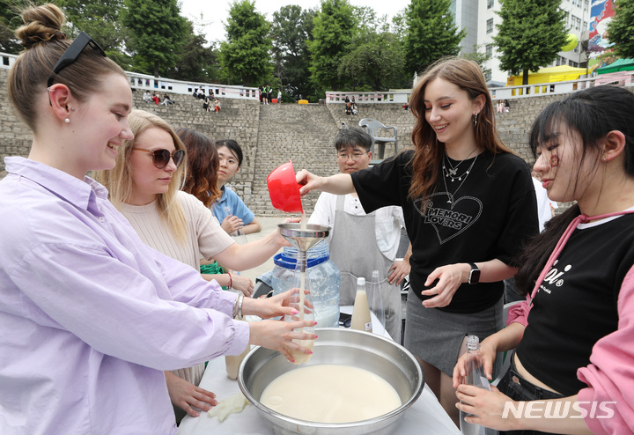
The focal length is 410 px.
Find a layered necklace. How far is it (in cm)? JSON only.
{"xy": [454, 173], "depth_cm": 129.1}
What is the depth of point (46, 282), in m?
0.681
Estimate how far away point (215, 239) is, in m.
1.438
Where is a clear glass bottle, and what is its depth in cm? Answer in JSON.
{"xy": [302, 307], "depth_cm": 96.7}
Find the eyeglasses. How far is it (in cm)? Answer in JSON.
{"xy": [73, 55], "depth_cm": 79.0}
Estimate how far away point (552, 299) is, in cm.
89.8
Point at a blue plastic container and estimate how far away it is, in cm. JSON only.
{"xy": [316, 279], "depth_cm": 145.4}
